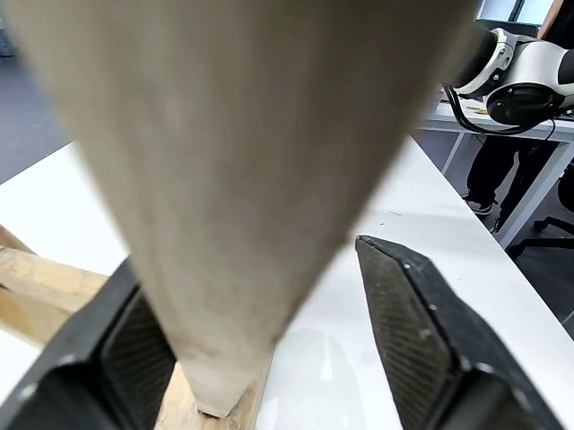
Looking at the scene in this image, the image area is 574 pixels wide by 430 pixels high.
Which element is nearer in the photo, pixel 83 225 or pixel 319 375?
pixel 319 375

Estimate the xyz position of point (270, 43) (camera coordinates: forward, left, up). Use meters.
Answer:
(0.040, 0.002, 0.027)

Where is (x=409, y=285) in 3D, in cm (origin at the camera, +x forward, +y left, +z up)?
(6.3, -2.8, -1.3)

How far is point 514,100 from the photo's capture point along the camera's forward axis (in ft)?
0.94

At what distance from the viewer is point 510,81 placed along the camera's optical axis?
28.0 centimetres

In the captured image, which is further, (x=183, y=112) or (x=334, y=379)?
(x=334, y=379)

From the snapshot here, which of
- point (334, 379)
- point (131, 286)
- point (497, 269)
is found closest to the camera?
point (131, 286)

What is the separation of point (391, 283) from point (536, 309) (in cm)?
32.4

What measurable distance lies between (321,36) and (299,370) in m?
0.23

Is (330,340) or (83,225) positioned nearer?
(330,340)

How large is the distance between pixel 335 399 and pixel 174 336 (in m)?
0.18

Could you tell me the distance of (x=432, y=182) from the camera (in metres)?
0.48

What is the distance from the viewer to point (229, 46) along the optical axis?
0.129 feet

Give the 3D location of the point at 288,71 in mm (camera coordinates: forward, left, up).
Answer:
(42, 0, 24)

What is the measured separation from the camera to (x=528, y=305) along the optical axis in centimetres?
28.6

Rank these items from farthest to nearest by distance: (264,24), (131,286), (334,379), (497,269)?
(497,269) → (334,379) → (131,286) → (264,24)

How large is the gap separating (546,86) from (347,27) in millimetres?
361

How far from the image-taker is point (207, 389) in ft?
0.30

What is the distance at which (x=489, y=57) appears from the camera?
27.2cm

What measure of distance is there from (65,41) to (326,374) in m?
0.24

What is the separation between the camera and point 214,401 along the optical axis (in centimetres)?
10.2

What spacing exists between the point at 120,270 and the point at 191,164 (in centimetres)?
3.7

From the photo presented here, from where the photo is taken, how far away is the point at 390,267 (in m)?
0.07
